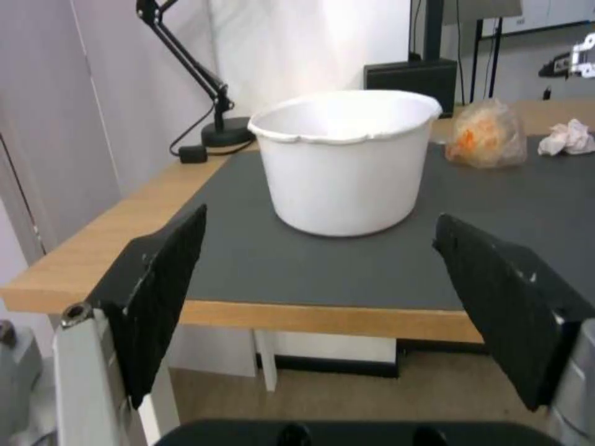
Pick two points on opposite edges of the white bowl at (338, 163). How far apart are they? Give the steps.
True span ~ 17.6 cm
Edges: (263, 163), (423, 163)
Apparent span = 423 - 263 = 160 px
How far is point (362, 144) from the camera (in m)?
0.275
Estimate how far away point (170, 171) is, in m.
0.592
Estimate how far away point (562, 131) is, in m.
0.444
